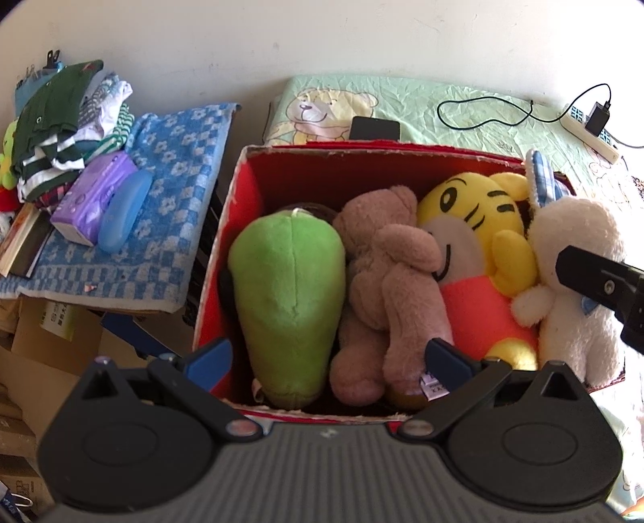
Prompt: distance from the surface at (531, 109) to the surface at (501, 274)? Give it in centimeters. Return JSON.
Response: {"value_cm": 53.4}

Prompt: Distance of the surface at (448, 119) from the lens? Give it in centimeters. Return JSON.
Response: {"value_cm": 43.0}

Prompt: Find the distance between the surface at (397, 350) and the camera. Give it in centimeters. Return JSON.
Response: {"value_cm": 14.7}

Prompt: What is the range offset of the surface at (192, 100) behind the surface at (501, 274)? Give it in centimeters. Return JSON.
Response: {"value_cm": 38.1}

